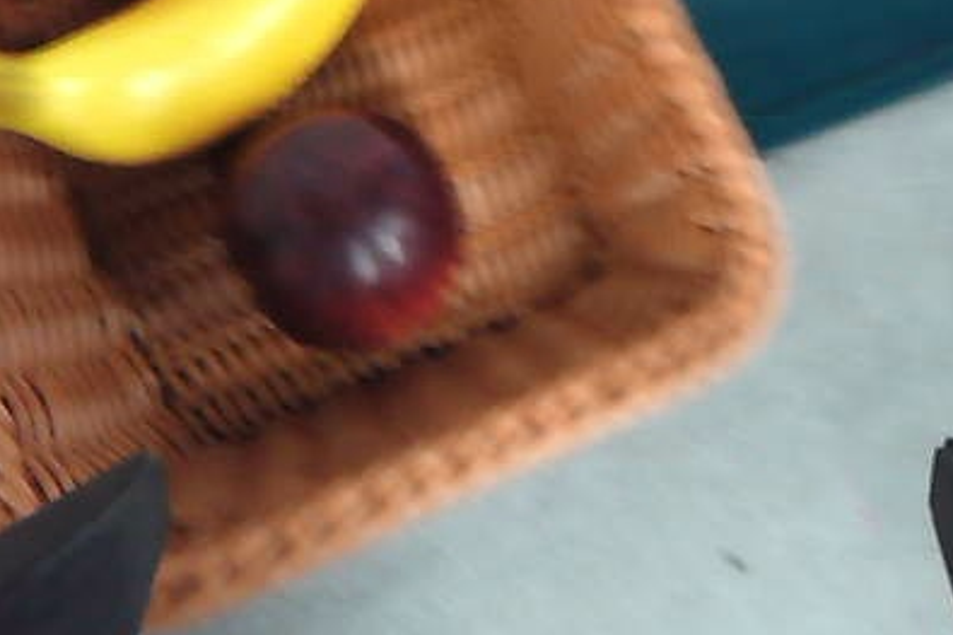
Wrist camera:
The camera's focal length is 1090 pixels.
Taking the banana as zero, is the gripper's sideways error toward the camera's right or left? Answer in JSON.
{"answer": "right"}
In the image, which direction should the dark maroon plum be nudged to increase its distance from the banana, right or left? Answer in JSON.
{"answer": "right"}
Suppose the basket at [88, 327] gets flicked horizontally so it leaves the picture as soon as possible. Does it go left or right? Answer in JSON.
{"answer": "left"}
